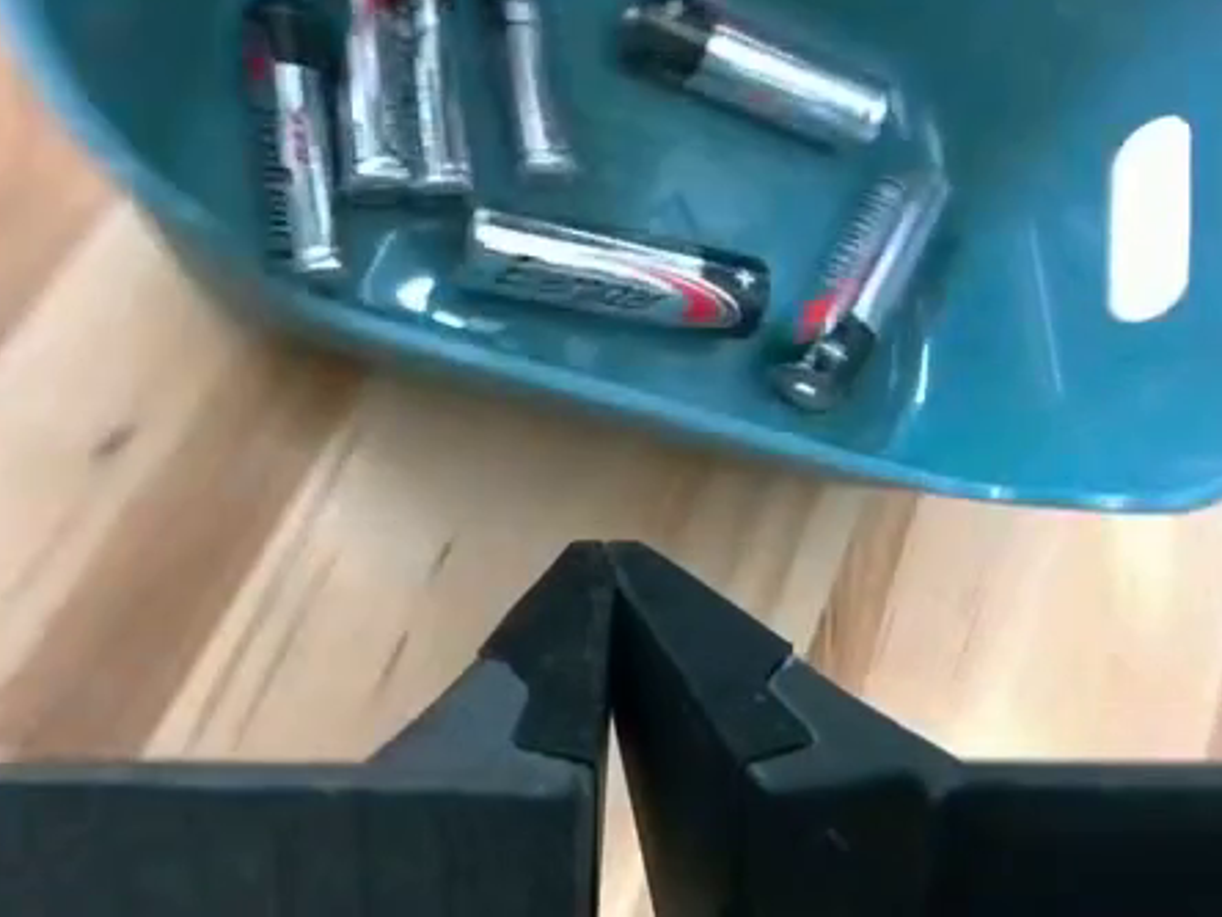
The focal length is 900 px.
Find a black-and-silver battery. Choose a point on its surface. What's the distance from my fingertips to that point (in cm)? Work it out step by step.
Where the fingertips would meet: at (617, 586), depth ≈ 11.0 cm
Black-and-silver battery: at (653, 282), depth ≈ 14.0 cm
Ahead = object depth − fingertip depth = 14.0 − 11.0 = 3.0 cm
Right of the fingertips ≈ 0.9 cm
Down from the fingertips ≈ -4.2 cm
Distance = √(ahead² + right² + down²) = √(3.0² + 0.9² + (-4.2)²) = 5.2 cm
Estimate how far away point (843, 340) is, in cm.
15.1
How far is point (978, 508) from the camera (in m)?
0.173
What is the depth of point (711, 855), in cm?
6.6
